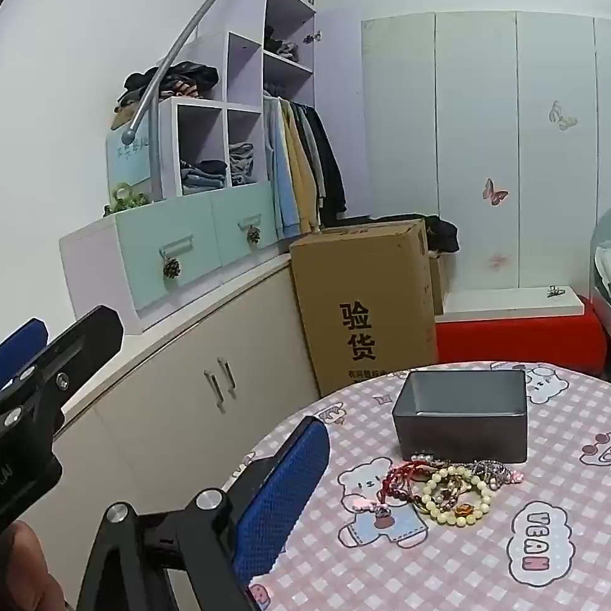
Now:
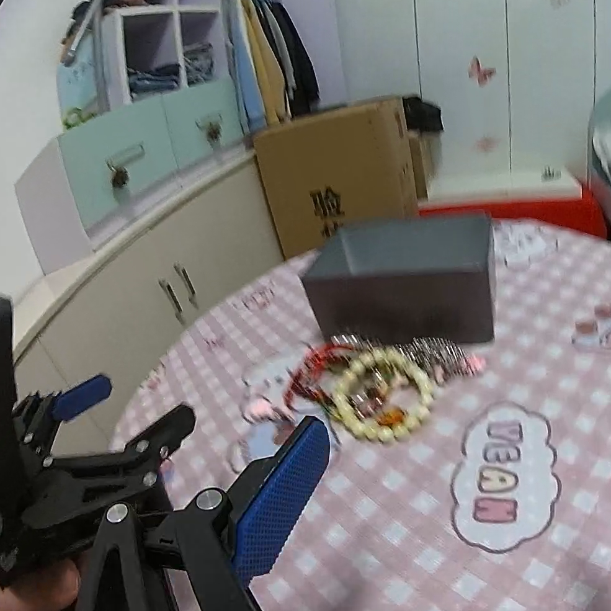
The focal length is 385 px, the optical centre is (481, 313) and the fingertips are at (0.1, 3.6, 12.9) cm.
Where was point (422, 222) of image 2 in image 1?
[473, 374]
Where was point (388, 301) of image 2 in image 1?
[453, 432]
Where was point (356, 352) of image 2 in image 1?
[434, 468]
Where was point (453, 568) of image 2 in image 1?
[512, 597]
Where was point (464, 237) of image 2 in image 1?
[508, 389]
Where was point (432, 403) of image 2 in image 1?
[490, 502]
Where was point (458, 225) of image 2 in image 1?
[500, 377]
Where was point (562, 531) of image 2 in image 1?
[577, 573]
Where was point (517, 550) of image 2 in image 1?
[550, 585]
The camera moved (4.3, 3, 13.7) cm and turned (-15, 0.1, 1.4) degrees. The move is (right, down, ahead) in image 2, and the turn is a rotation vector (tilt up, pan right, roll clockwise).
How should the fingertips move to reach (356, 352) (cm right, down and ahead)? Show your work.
Same point in image 1: (434, 468)
Lens distortion: small
Without the rotation = (434, 468) rotated by (15, -0.1, -1.4) degrees = (439, 361)
Shift in x = 439 − 356 = 83 px
Pixels from centre = 439 − 481 = -42 px
Depth = (focal length × move right − pixels from centre × move ahead) ÷ shift = (385 × 4.3 − (-42) × 13.7) ÷ 83 = (1655.5 − (-575.4)) ÷ 83 = 2230.9 ÷ 83 = 26.9 cm
Right of the camera ≈ -9.1 cm
Down from the camera ≈ 2.9 cm
From the fingertips = (right, down, depth) − fingertips = (-9.1, 2.9, 26.9) − (0.1, 3.6, 12.9) = (-9.2, -0.7, 14.0) cm
Between the fingers? no
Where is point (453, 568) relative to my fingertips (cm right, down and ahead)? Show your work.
Same point in image 1: (512, 597)
Lens distortion: too large to triangulate
Depth by eye ≈ 15.6 cm
Right of the camera ≈ -1.4 cm
Down from the camera ≈ 12.4 cm
From the fingertips = (right, down, depth) − fingertips = (-1.4, 12.4, 15.6) − (0.1, 3.6, 12.9) = (-1.5, 8.8, 2.7) cm
Between the fingers? no
